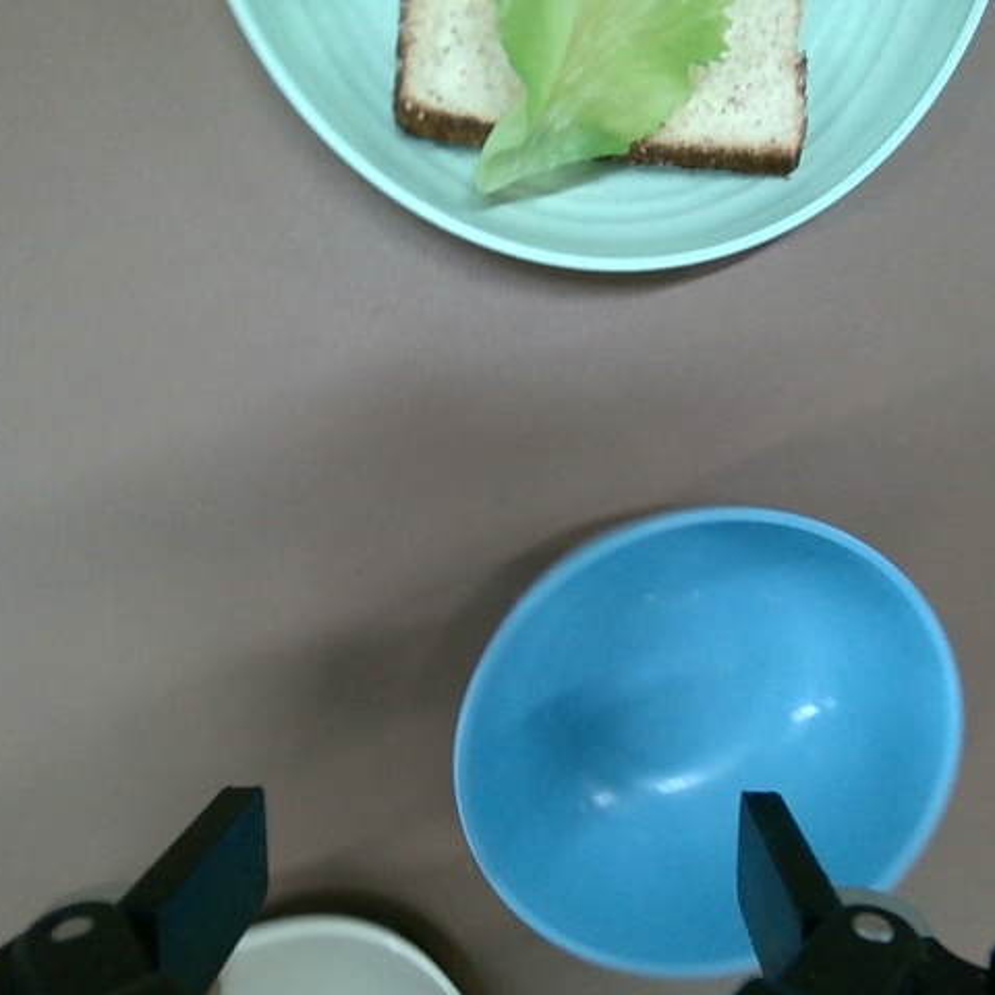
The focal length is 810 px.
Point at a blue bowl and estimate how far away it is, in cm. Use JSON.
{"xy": [712, 654], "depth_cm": 24.7}
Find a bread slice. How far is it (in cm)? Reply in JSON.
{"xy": [741, 123], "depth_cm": 20.7}
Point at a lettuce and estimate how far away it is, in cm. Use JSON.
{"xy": [602, 67], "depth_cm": 19.1}
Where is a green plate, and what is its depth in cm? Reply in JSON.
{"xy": [884, 57], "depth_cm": 21.3}
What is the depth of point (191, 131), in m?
0.212
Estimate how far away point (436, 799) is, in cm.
26.0
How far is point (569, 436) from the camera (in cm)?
23.9
